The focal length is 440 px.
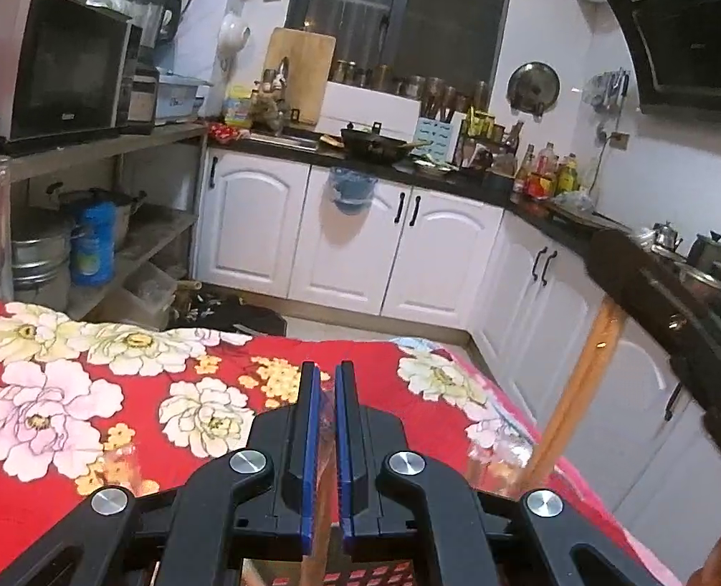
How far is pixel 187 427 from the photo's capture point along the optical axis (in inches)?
16.38

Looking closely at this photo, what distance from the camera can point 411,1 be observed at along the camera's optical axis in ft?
6.518

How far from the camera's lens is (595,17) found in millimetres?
1885

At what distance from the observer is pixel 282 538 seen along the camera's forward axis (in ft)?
0.224

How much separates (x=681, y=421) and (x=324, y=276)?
1.457 metres

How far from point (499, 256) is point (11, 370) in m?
1.712

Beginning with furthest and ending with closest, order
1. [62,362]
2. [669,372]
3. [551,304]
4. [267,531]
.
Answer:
[551,304] → [669,372] → [62,362] → [267,531]

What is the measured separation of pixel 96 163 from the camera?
1.392m

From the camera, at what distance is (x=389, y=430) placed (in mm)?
96

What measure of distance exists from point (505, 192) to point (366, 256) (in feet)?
2.312

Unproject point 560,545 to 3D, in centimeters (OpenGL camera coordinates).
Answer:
(3.4, -4.2, -5.9)

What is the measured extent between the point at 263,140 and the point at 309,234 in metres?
0.427

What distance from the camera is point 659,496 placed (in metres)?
0.710

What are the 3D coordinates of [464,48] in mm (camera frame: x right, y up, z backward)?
(583, 1295, -2062)

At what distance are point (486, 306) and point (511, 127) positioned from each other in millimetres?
1002

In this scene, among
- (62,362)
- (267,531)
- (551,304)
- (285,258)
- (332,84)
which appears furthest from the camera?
(332,84)

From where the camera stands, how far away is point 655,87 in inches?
53.71

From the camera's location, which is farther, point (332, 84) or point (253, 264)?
point (332, 84)

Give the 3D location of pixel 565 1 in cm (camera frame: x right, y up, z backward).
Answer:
(119.8, 160.4, -188.6)

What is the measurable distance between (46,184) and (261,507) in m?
1.390

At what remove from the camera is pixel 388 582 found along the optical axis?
237 millimetres

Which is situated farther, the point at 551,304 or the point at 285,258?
the point at 285,258

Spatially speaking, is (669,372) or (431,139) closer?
(669,372)
